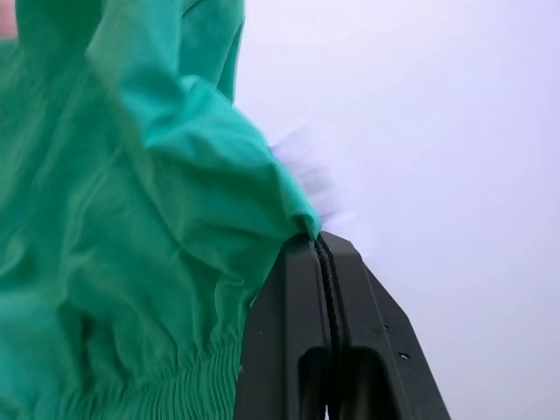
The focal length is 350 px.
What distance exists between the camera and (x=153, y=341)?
11.5 cm

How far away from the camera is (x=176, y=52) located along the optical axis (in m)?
0.100

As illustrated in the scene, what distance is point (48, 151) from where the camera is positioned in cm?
13.6

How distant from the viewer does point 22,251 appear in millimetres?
135

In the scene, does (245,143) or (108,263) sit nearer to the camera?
(245,143)

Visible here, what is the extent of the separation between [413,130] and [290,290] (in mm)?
559

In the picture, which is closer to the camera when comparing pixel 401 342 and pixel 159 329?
pixel 401 342

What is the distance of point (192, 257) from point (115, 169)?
0.045 metres

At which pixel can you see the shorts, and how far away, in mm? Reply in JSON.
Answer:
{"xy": [131, 244], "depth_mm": 119}

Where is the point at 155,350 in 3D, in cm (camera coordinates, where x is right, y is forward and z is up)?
(-4.0, 11.4, -4.7)

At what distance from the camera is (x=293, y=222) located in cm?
8.7

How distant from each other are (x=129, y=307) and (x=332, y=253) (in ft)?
0.258

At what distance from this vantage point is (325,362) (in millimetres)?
62

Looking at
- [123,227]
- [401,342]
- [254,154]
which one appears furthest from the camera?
[123,227]

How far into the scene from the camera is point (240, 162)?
0.288 ft

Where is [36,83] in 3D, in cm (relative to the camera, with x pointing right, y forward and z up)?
(-9.6, 13.5, 5.0)

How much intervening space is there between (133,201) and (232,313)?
0.172 ft

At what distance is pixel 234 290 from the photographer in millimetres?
103
